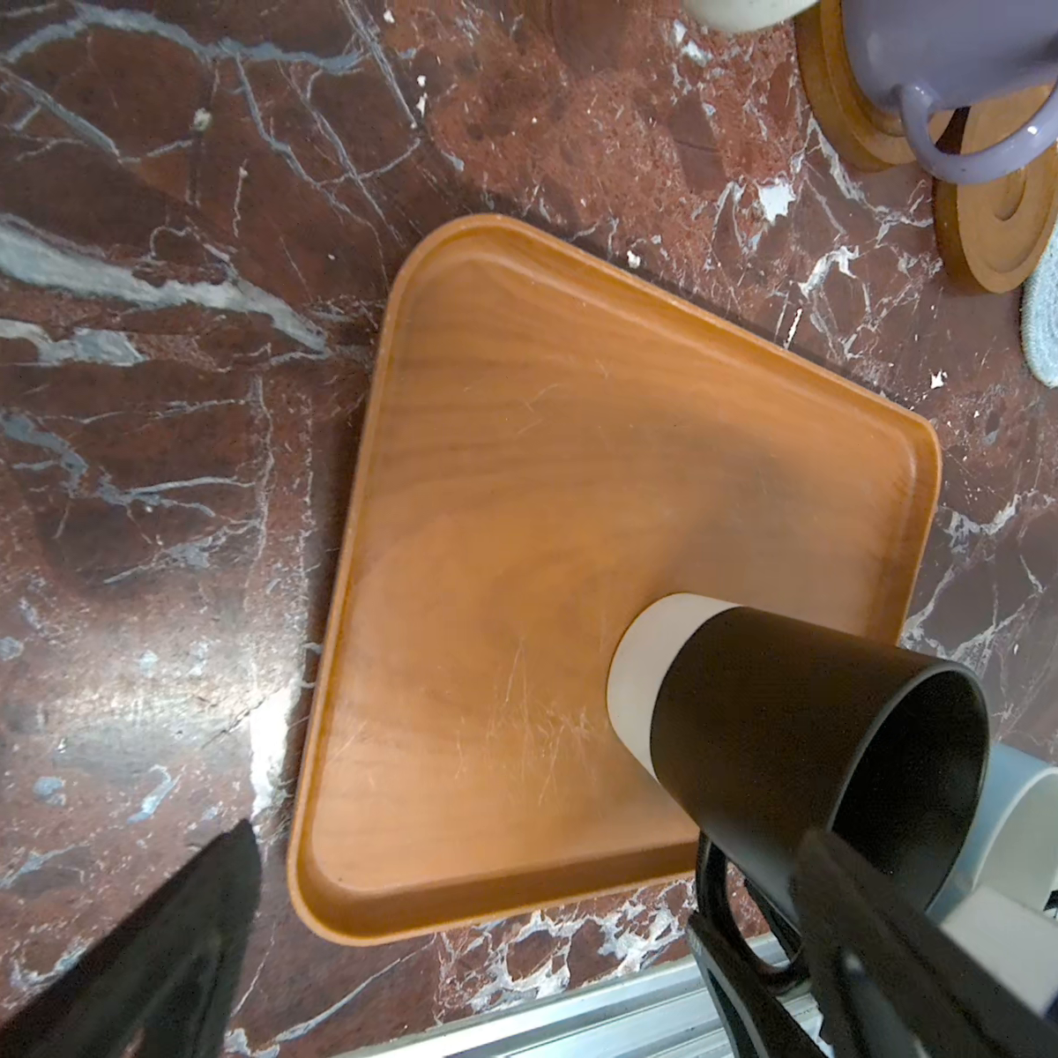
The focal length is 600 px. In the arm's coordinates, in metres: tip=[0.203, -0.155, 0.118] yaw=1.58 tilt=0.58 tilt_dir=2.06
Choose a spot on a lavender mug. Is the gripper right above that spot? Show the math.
Lavender mug: pixel (935, 53)
Going straight down, the gripper lands at: (344, 636)
Error right in the picture ≈ 0.213 m
Error up in the picture ≈ 0.181 m
Picture right, in the arm's axes = (cos(yaw), sin(yaw)) = (cos(1.58), sin(1.58)) = (-0.009, 1.000)
Picture up, in the arm's axes = (-sin(yaw), cos(yaw)) = (-1.000, -0.009)
Move = error right × picture right + error up × picture up = 0.213 × (-0.009, 1.000) + 0.181 × (-1.000, -0.009) = (-0.183, 0.211) m
Goal = tip + move = (0.203, -0.155) + (-0.183, 0.211) = (0.020, 0.056) m
Distance to move = √((-0.183)² + 0.211²) = 0.279 m
Lined up (within 0.02 m)? 0.279 ≥ 0.02, so no
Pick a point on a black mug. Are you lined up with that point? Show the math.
Black mug: pixel (794, 725)
Going straight down, the gripper lands at: (344, 636)
Error right in the picture ≈ 0.108 m
Error up in the picture ≈ -0.020 m
Picture right, in the arm's axes = (cos(yaw), sin(yaw)) = (cos(1.58), sin(1.58)) = (-0.009, 1.000)
Picture up, in the arm's axes = (-sin(yaw), cos(yaw)) = (-1.000, -0.009)
Move = error right × picture right + error up × picture up = 0.108 × (-0.009, 1.000) + (-0.020) × (-1.000, -0.009) = (0.019, 0.108) m
Goal = tip + move = (0.203, -0.155) + (0.019, 0.108) = (0.222, -0.047) m
Distance to move = √(0.019² + 0.108²) = 0.110 m
Lined up (within 0.02 m)? 0.110 ≥ 0.02, so no
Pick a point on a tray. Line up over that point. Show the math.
Tray: pixel (607, 457)
Going straight down, the gripper lands at: (344, 636)
Error right in the picture ≈ 0.100 m
Error up in the picture ≈ 0.047 m
Picture right, in the arm's axes = (cos(yaw), sin(yaw)) = (cos(1.58), sin(1.58)) = (-0.009, 1.000)
Picture up, in the arm's axes = (-sin(yaw), cos(yaw)) = (-1.000, -0.009)
Move = error right × picture right + error up × picture up = 0.100 × (-0.009, 1.000) + 0.047 × (-1.000, -0.009) = (-0.048, 0.100) m
Goal = tip + move = (0.203, -0.155) + (-0.048, 0.100) = (0.155, -0.055) m
Distance to move = √((-0.048)² + 0.100²) = 0.111 m
Lined up to begin with (within 0.02 m)? 0.111 ≥ 0.02, so no
